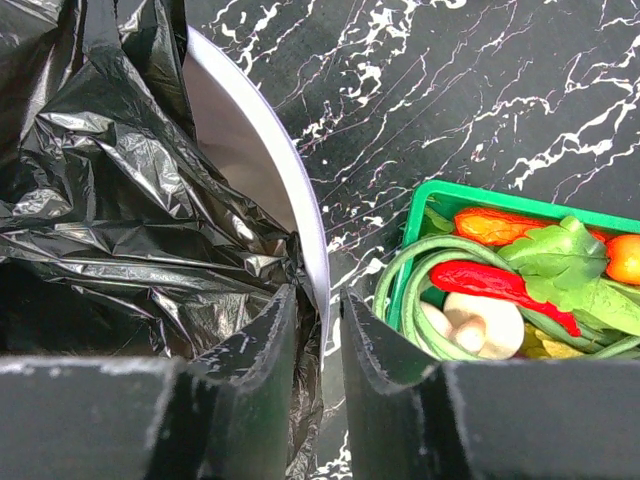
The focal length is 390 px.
Find the real distance, not the image one, between the point at (340, 448) and the point at (435, 154).
0.344 m
Is the camera more than 0.6 m away from the point at (435, 154)?
no
The point at (609, 201) is how far from the point at (566, 61)?
0.154 m
Which has the lower depth value, the point at (566, 61) or the point at (48, 118)?
the point at (48, 118)
